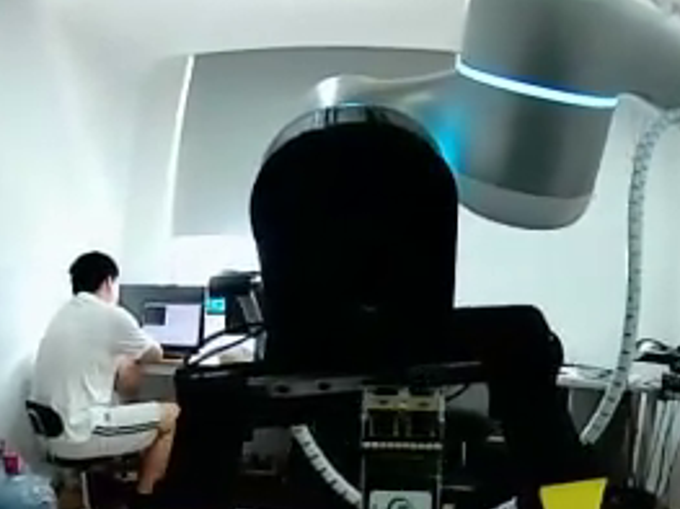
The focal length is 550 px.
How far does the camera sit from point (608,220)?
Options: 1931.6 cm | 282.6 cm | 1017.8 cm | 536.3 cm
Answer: 282.6 cm
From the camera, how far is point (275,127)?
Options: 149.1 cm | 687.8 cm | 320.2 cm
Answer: 320.2 cm
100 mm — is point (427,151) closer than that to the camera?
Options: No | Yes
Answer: No
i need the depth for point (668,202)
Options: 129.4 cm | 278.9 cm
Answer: 278.9 cm
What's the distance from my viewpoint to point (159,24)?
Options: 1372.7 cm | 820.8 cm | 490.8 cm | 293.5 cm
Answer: 293.5 cm
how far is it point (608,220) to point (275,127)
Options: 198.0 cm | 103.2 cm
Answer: 198.0 cm
